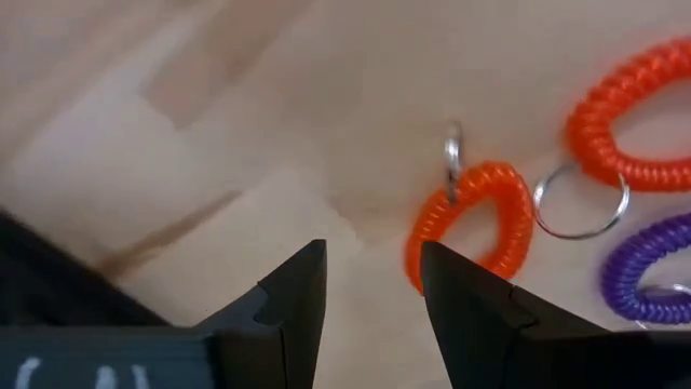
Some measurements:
If the gripper were to line up with the orange-red spring keychain near (490,179), would it shift left or right?
Answer: Right
How far to go forward till I'm level with the orange-red spring keychain near (490,179), in millimetres?
Answer: Approx. 12 mm
sideways move needed to align with the purple spring keychain near (663,238), in millimetres?
Answer: Right by 100 mm
By how much should the gripper move forward to bring its tips level with the purple spring keychain near (663,238), in millimetres?
Answer: Approx. 13 mm
What is the up/down distance the TCP must travel in the tool frame to align with the orange-red spring keychain near (490,179), in millimetres?
Answer: Up by 22 mm
